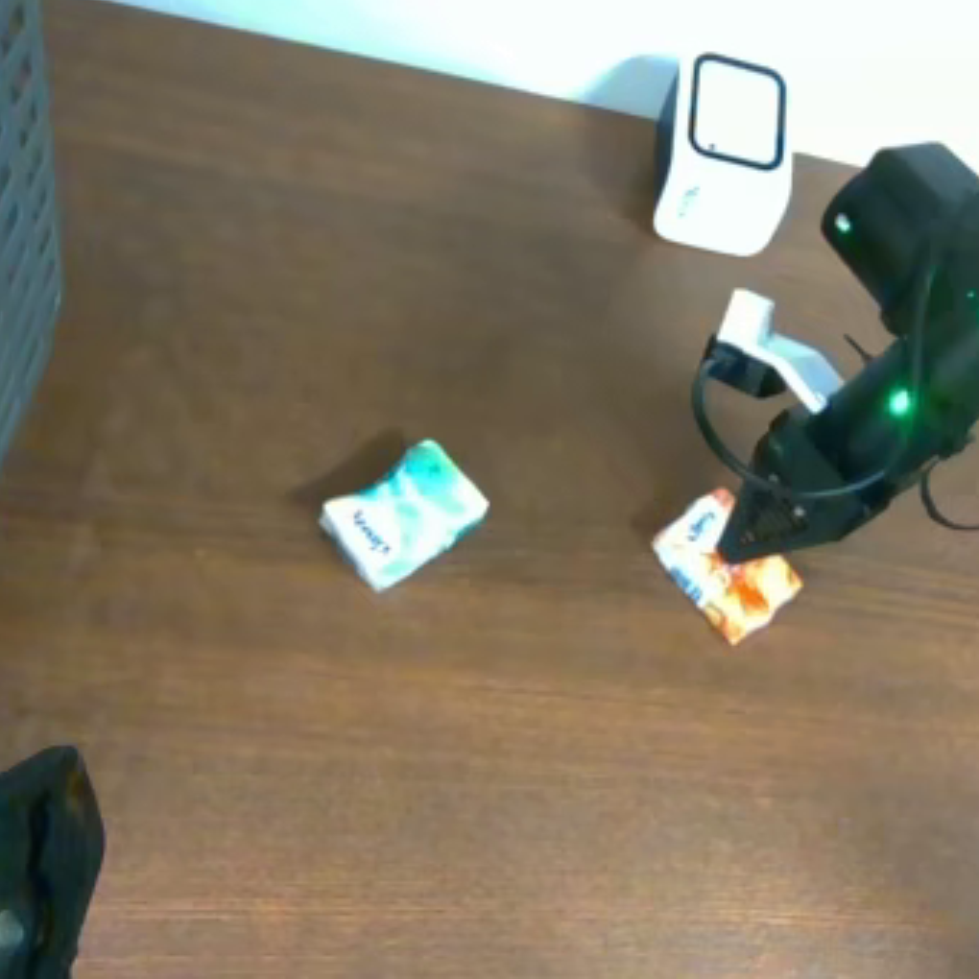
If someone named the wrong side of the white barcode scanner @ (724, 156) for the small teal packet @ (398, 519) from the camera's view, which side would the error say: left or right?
right
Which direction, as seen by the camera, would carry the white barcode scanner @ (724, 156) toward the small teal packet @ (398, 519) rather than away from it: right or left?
left
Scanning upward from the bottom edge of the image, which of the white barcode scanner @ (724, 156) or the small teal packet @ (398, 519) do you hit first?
the small teal packet
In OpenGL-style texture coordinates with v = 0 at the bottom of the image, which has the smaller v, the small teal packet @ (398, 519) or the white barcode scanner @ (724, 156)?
the small teal packet
